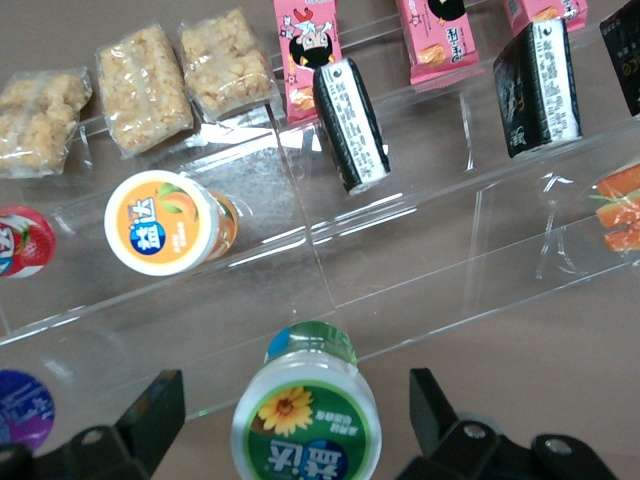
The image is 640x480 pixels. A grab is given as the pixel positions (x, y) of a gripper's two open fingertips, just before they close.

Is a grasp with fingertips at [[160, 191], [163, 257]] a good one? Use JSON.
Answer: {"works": false, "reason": "too_narrow"}

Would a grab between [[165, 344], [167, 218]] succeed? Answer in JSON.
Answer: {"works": false, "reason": "finger_hits_object"}

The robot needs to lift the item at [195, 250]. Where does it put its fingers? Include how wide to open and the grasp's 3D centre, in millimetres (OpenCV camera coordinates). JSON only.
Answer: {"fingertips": [[174, 287], [182, 160]], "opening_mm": 75, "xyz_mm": [-85, -9, 224]}

